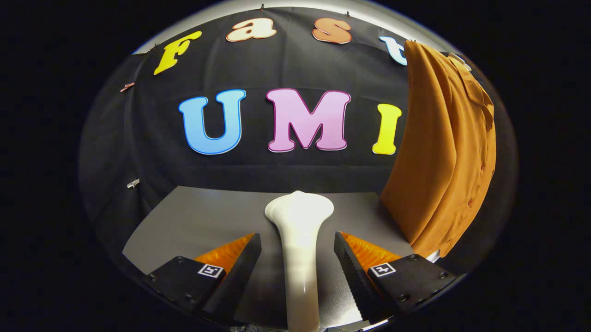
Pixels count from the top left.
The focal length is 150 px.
How far into the scene is the white garment steamer at (x=300, y=240), counting from the camera?
(A) 0.172 m (B) 0.086 m
A
So how far away from us is the grey table at (x=208, y=216) in this picture?
(A) 0.391 m (B) 0.241 m
B
Looking at this photo, what's the depth of pixel (x=174, y=139)?
(A) 0.552 m (B) 0.283 m
A
Please identify which of pixel (x=179, y=139) and pixel (x=409, y=192) is nearest the camera.
(A) pixel (x=409, y=192) (B) pixel (x=179, y=139)
A
What depth would a depth sensor at the camera report for pixel (x=389, y=79)?
(A) 0.189 m (B) 0.586 m (C) 0.333 m
B
Give the 3D distance separating the white garment steamer at (x=300, y=240) and the grey table at (x=208, y=216).
(A) 0.297 m (B) 0.189 m
B
distance pixel (x=185, y=254) and pixel (x=286, y=77)
(A) 0.746 m (B) 0.225 m (C) 0.410 m (D) 0.123 m
A
